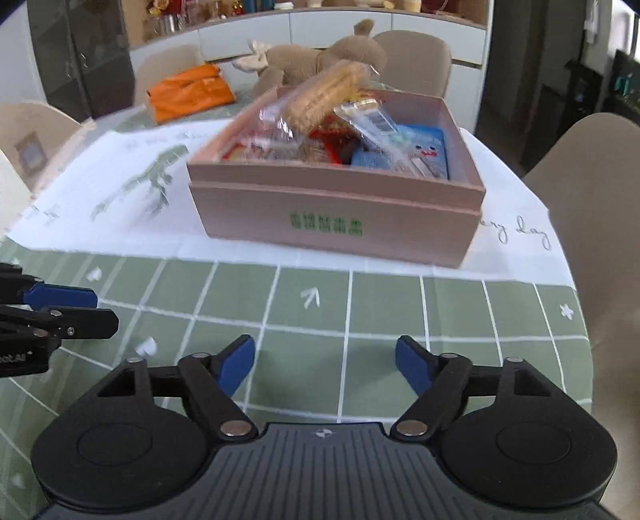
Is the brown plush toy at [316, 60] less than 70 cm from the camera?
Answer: yes
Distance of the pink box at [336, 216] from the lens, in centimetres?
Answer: 18.8 cm
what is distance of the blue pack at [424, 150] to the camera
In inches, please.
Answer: 8.6 in
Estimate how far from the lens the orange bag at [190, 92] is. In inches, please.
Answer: 16.9 in
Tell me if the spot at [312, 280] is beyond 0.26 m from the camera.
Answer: no
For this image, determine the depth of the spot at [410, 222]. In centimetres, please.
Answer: 18.0 cm
